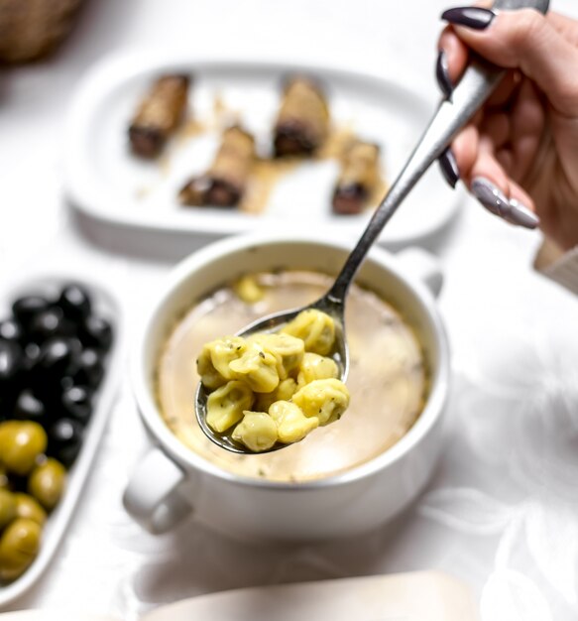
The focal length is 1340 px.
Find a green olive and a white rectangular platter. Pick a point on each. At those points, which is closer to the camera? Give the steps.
Green olive: pixel (48, 483), depth: about 54.2 cm
White rectangular platter: pixel (255, 109), depth: about 71.9 cm
Depths: 54.2 < 71.9
Closer to the camera: green olive
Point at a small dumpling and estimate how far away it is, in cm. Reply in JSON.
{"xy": [323, 400], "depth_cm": 45.8}
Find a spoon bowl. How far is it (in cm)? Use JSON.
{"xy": [275, 327], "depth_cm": 50.5}
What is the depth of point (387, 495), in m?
0.501
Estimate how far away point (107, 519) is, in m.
0.553
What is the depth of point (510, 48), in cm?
53.0
